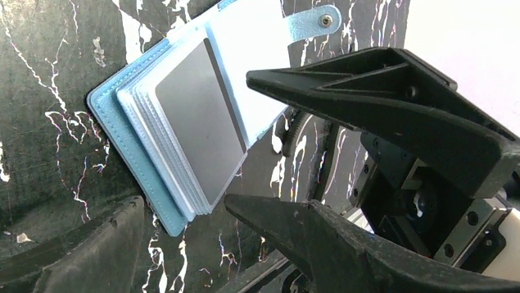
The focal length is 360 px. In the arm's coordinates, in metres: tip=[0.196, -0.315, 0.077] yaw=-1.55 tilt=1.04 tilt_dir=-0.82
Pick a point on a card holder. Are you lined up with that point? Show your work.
Card holder: pixel (182, 116)
Spot straight below the gripper: (131, 179)
Gap right in the image ≈ 0.025 m
Gap up in the image ≈ 0.032 m
Image right, in the arm's axes = (cos(yaw), sin(yaw)) = (cos(-1.55), sin(-1.55)) = (0.021, -1.000)
Image up, in the arm's axes = (-sin(yaw), cos(yaw)) = (1.000, 0.021)
Move = gap right * image right + gap up * image up = 0.025 * (0.021, -1.000) + 0.032 * (1.000, 0.021) = (0.033, -0.024) m
Target = tip + move = (0.196, -0.315) + (0.033, -0.024) = (0.229, -0.339) m
Distance to move = sqrt(0.033^2 + (-0.024)^2) = 0.041 m
Lined up (within 0.02 m)? 0.041 >= 0.02, so no
